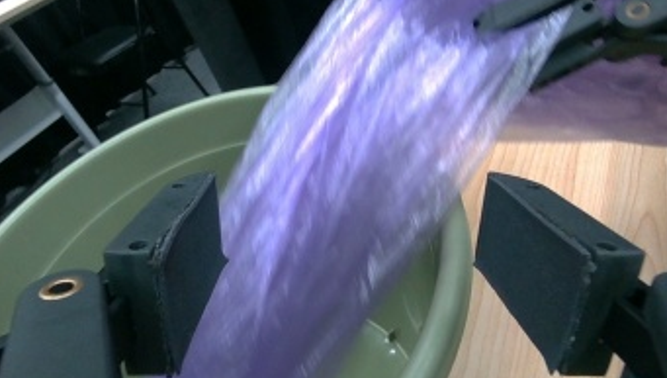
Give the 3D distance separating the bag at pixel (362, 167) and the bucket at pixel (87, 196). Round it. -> Close to 17 centimetres.
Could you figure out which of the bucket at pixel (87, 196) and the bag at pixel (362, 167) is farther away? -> the bucket
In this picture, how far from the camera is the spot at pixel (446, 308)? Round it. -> Roughly 11 centimetres.
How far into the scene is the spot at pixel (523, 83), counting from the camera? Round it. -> It's 13 centimetres away.
